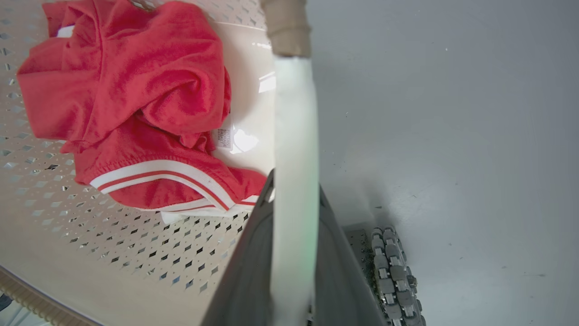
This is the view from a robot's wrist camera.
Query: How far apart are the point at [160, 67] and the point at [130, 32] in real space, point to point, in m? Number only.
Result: 0.042
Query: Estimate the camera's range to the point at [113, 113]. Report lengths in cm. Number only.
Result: 17.0
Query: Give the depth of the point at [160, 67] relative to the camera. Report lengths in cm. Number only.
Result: 17.1
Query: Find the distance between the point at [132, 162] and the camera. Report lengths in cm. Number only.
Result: 17.7
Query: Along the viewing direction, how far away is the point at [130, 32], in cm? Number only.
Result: 17.6
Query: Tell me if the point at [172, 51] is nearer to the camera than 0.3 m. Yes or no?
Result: yes
